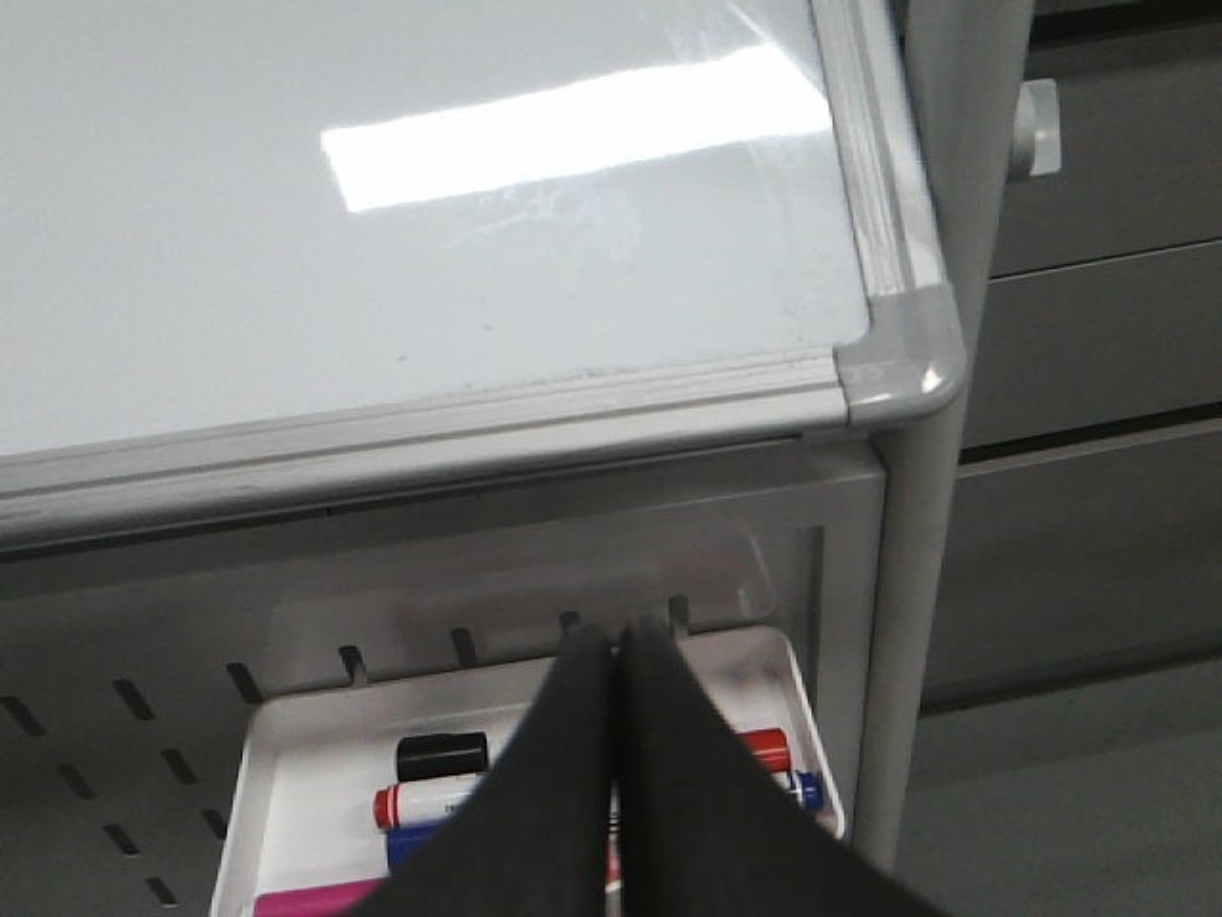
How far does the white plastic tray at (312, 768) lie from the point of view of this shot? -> It's roughly 34.0 cm from the lens.
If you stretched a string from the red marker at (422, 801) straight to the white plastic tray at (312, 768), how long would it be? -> About 4.6 cm apart.
